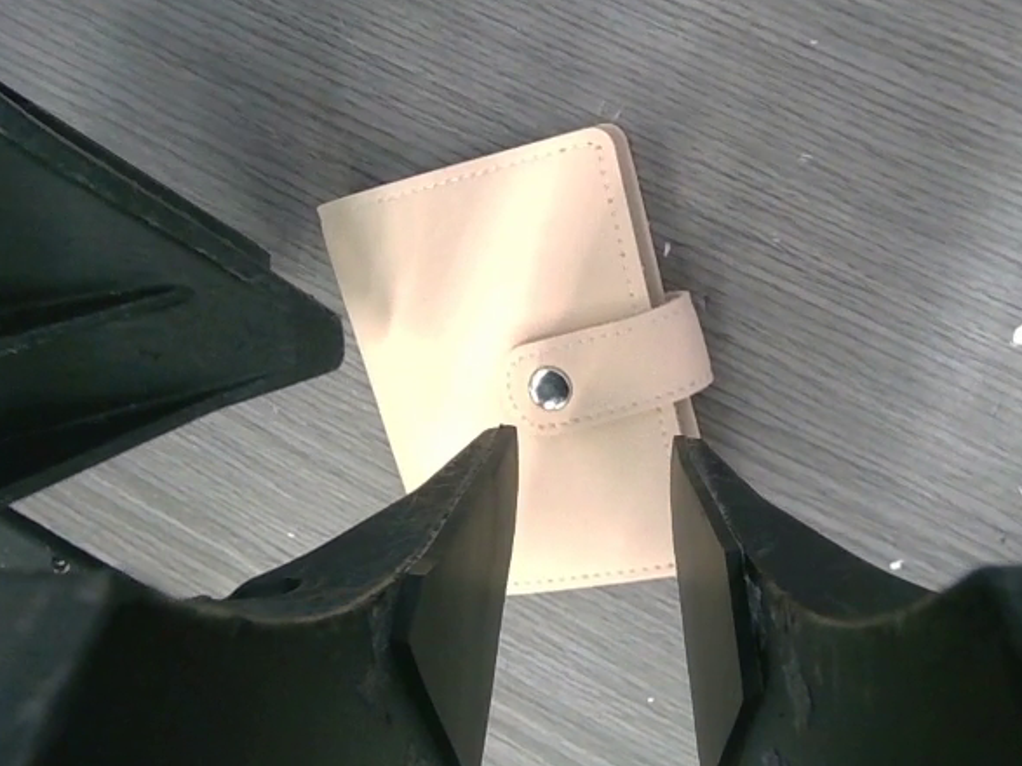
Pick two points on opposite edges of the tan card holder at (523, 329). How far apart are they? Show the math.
True size ≈ 10.3 cm
Edges: (475, 161), (605, 583)
Size in the image = √((605 - 475)² + (583 - 161)²) = 442 px
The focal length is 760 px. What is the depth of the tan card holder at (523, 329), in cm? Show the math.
Depth = focal length · true size / size in the image = 760 · 10.3 / 442 = 17.7 cm
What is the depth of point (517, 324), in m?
0.170
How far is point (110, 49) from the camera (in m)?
0.197
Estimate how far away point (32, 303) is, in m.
0.118
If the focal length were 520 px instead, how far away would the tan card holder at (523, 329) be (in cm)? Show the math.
Depth = focal length · true size / size in the image = 520 · 10.3 / 442 = 12.1 cm
